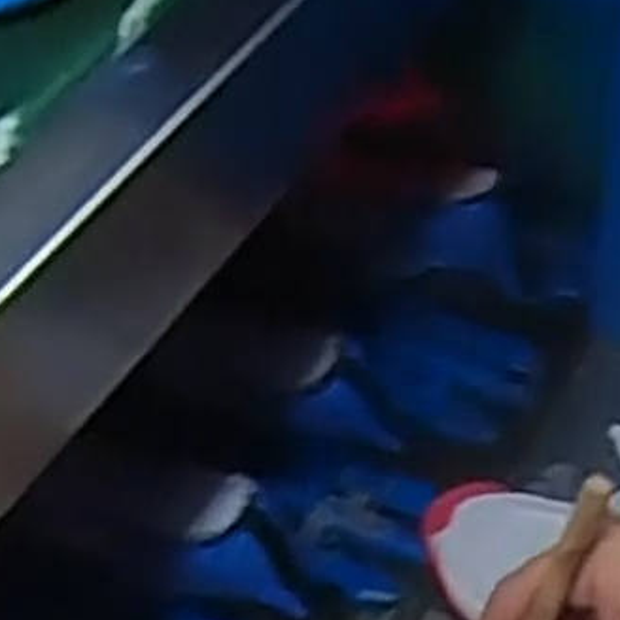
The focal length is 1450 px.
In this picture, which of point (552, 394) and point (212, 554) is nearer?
point (212, 554)

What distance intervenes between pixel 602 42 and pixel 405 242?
19.3 centimetres

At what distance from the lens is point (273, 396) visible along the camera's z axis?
904 mm

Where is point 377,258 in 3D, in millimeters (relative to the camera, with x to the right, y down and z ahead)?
(47, -36, 1028)

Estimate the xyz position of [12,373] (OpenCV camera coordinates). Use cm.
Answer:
(-18.6, 4.0, 92.2)

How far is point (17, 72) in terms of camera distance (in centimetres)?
53.7

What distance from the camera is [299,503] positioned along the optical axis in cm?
94.4

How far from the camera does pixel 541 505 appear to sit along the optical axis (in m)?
0.828

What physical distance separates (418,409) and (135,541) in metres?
0.215

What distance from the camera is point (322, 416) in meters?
0.900

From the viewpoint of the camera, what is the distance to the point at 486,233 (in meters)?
1.021

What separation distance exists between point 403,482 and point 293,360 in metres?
0.106

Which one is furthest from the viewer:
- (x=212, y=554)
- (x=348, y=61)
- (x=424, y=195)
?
(x=424, y=195)

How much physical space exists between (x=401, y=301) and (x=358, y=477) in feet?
0.587

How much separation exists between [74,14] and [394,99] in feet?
1.581

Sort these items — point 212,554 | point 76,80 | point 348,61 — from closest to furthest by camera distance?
1. point 76,80
2. point 212,554
3. point 348,61

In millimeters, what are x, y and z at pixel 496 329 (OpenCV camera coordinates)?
(139, 15, 1080)

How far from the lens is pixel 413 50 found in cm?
93.0

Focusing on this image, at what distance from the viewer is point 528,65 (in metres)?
0.964

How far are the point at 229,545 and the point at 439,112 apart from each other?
1.210 ft

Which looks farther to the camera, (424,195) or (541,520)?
(424,195)

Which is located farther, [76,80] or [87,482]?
[87,482]

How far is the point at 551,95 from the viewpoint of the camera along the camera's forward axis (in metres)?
1.008
